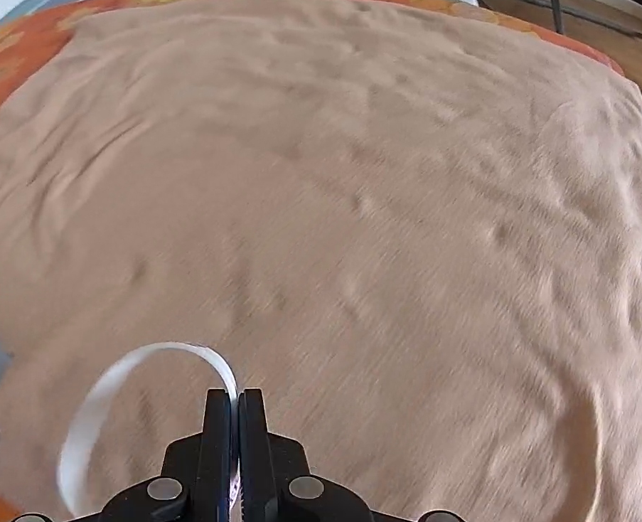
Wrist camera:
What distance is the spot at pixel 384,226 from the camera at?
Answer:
25.6 centimetres
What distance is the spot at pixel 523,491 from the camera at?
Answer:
17.6 centimetres
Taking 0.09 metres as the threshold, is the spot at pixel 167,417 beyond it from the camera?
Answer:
Yes
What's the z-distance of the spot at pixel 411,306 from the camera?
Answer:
22.7 centimetres
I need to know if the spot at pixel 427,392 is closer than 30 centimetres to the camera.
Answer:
Yes
